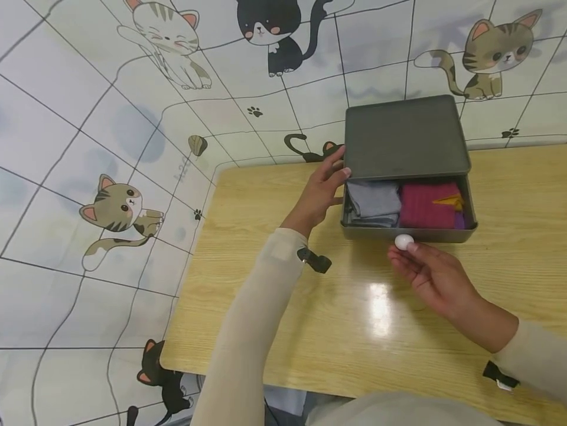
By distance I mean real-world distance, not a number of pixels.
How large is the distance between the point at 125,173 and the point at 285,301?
0.405 meters

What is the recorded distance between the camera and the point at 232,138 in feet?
2.436

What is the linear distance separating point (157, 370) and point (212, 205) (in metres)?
0.439

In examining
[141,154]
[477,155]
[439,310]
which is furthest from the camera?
[477,155]

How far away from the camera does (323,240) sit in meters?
0.646

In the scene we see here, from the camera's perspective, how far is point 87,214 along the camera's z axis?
49.1 cm

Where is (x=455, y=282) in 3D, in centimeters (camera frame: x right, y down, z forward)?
(23.6, 10.6, 37.1)

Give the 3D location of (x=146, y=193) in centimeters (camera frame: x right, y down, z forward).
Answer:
(-28.3, -4.6, 60.4)

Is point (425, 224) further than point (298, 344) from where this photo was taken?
No

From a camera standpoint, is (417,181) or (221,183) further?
(221,183)

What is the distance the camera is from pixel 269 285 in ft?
1.351

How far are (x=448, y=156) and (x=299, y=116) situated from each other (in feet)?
1.082

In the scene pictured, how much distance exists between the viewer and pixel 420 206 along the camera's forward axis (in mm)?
439

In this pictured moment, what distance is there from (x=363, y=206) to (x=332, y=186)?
6.9 centimetres

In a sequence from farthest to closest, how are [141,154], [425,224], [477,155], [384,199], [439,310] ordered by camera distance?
[477,155]
[141,154]
[384,199]
[425,224]
[439,310]

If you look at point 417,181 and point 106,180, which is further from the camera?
point 106,180

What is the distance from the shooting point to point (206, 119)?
68.6 centimetres

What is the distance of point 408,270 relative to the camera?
1.412 feet

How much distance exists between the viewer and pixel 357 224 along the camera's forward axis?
1.593 feet

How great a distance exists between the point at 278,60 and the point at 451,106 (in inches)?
12.95

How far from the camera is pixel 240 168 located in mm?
850

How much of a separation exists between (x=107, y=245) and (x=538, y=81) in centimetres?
86.7

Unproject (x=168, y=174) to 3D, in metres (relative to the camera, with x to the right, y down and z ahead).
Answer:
(-0.262, -0.098, 0.661)
